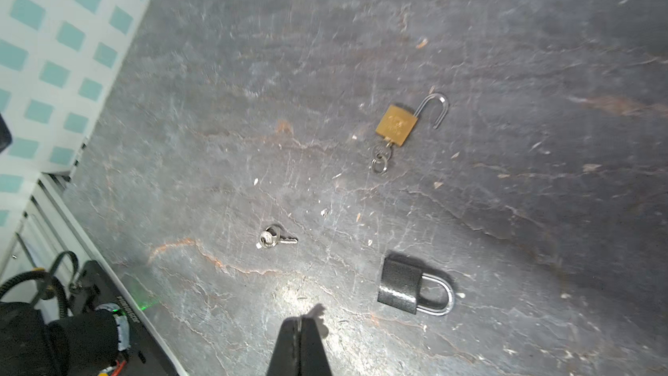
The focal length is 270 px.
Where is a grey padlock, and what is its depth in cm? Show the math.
Pixel: (401, 275)
Edges: (409, 312), (423, 270)
Size in the image = sqrt((423 - 409)**2 + (312 - 270)**2) = 44 px
Actual size ~ 3.0 cm
Depth = focal length * actual size / size in the image = 270 * 3.0 / 44 = 18.4 cm
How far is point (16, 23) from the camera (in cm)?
36.0
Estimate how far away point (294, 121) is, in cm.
27.0
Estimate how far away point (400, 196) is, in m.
0.219
